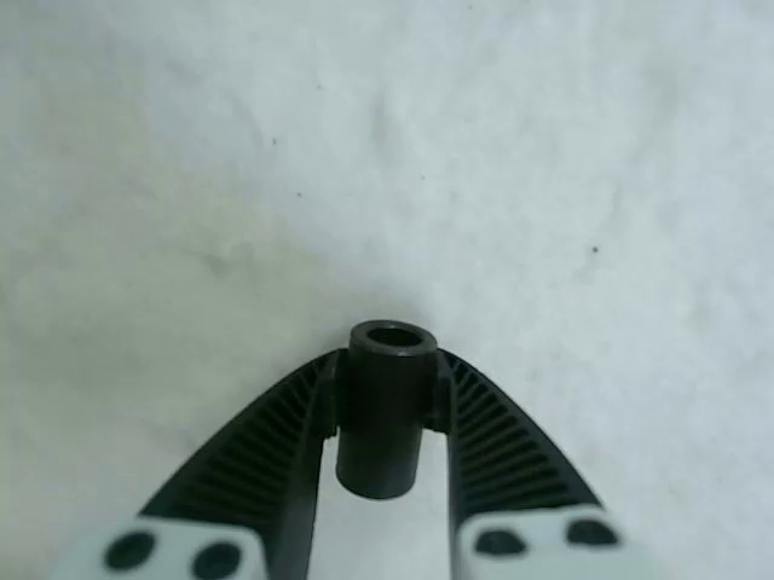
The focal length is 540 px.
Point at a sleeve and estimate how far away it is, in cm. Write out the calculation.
Pixel: (385, 436)
Endpoints: (387, 499), (405, 324)
Size in the image = √((405 − 387)² + (499 − 324)²) = 176 px
Physical size ≈ 3.9 cm
Depth = focal length × physical size / size in the image = 540 × 3.9 / 176 = 12.0 cm
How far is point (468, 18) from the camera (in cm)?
11.0
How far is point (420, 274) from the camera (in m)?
0.12
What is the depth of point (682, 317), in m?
0.13
